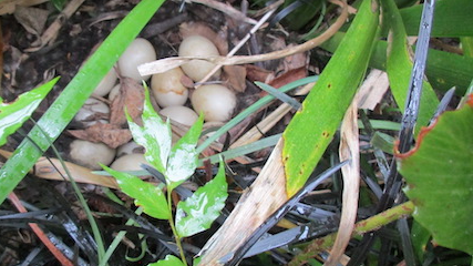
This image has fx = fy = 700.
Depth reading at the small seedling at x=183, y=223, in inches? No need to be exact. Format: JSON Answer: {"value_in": 23}
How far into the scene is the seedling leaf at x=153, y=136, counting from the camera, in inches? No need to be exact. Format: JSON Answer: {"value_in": 24}
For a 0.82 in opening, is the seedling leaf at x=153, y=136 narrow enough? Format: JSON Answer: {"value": false}
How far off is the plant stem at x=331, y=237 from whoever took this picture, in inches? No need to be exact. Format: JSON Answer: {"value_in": 23}
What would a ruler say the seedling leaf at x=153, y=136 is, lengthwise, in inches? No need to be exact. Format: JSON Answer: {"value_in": 3}
